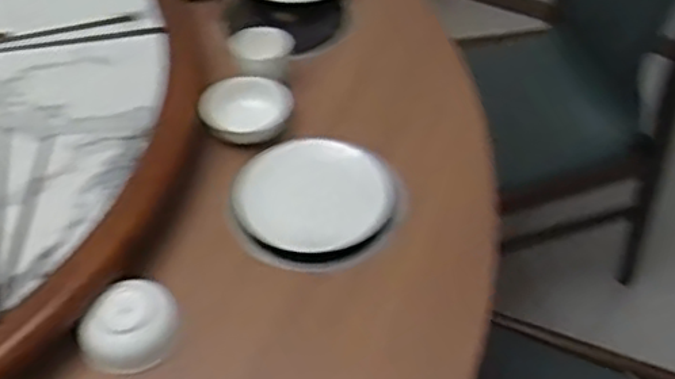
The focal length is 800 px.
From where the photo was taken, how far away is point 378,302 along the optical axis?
1081 millimetres

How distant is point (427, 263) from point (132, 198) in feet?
1.303

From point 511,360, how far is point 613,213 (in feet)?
2.460

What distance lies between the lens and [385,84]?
117.7cm

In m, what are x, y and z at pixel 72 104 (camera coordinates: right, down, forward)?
(-0.365, -0.117, 1.096)

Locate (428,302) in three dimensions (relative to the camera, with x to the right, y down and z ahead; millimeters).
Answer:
(122, 151, 1072)

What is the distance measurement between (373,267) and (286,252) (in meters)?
0.151

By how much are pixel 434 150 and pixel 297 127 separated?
222mm

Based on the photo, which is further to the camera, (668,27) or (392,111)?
(668,27)

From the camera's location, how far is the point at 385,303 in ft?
3.540

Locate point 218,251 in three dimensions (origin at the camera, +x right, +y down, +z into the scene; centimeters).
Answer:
(-16.0, 8.3, 107.8)

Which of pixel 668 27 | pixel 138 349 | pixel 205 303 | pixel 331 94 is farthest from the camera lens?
pixel 668 27

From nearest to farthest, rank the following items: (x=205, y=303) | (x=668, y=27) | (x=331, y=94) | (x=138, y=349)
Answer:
(x=138, y=349) < (x=205, y=303) < (x=331, y=94) < (x=668, y=27)

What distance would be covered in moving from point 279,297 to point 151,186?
228 millimetres

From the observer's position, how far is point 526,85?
177.5 cm

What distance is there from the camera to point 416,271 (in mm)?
1078

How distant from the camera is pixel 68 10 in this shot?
4.099ft

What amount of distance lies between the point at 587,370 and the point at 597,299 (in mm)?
1319

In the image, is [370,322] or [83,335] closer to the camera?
[83,335]

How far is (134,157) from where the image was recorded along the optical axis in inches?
40.16

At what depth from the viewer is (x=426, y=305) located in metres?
1.073

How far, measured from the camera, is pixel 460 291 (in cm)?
106.6
